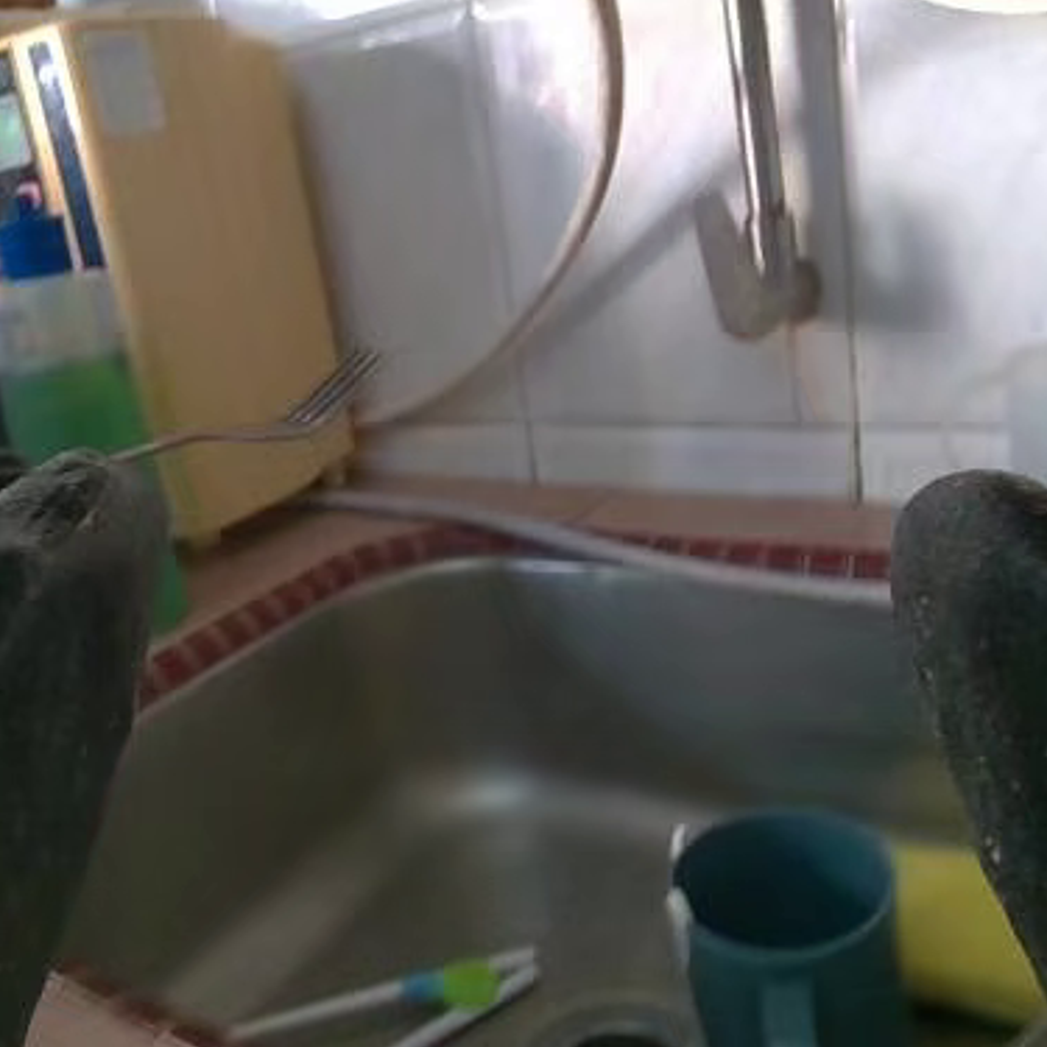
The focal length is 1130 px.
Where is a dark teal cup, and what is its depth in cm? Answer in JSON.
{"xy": [788, 892], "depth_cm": 42.3}
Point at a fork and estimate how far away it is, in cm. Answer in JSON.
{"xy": [342, 383], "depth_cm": 70.5}
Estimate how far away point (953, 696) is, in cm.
8.8
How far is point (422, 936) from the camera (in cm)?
53.6
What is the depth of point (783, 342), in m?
0.560
